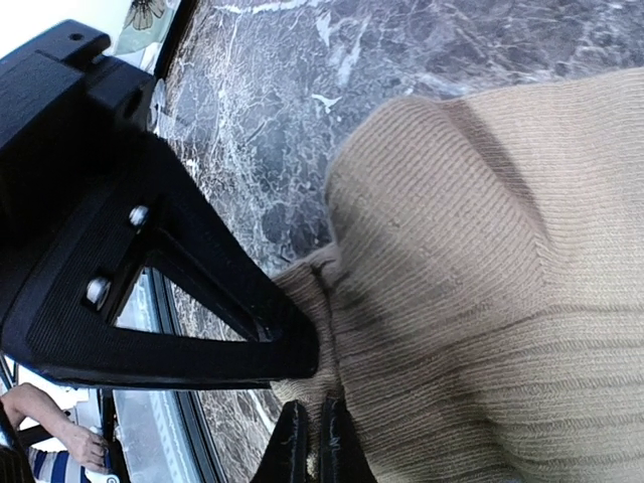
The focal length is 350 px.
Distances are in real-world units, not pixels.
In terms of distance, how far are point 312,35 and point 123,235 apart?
0.359 ft

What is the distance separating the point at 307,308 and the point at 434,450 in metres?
0.05

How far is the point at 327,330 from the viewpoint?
97mm

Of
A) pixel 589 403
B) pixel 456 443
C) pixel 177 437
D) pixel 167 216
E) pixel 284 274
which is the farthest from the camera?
pixel 177 437

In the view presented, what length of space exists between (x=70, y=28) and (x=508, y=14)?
10.5cm

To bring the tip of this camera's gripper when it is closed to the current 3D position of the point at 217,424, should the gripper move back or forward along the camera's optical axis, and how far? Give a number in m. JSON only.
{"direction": "forward", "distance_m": 0.075}

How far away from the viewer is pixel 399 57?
90 millimetres

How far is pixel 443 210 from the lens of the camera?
2.62 inches

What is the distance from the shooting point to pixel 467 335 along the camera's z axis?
6.8 cm

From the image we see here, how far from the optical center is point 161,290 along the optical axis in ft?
0.88

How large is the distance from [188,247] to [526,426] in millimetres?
95

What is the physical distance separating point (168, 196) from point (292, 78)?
82 mm

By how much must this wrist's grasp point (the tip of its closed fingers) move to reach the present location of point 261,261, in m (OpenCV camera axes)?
(-0.022, -0.044, 0.047)

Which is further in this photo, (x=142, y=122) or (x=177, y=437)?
(x=177, y=437)

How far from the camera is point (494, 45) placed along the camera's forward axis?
0.07m

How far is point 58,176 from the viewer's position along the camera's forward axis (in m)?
0.06

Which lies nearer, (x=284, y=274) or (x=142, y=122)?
(x=142, y=122)

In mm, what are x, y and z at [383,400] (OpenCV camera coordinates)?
(18, 41, 82)

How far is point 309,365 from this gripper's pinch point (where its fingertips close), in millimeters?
17

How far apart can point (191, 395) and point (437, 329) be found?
0.627 ft

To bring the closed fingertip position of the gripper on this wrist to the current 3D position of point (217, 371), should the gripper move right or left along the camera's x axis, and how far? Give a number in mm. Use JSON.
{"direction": "left", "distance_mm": 23}

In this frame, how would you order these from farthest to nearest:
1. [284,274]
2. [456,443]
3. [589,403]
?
[284,274]
[456,443]
[589,403]

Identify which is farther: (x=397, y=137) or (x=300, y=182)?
(x=300, y=182)

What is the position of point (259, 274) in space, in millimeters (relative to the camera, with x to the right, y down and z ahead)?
(-15, 9, 95)

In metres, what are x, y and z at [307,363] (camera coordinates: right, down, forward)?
(-0.002, 0.034, 0.094)

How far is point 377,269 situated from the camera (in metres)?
0.08

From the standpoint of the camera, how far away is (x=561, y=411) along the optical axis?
50 millimetres
